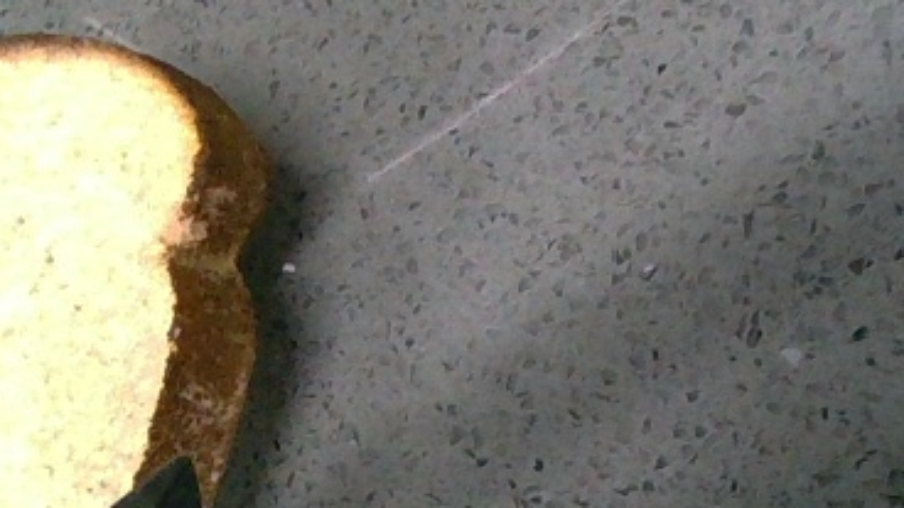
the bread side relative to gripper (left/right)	left
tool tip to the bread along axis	6 centimetres
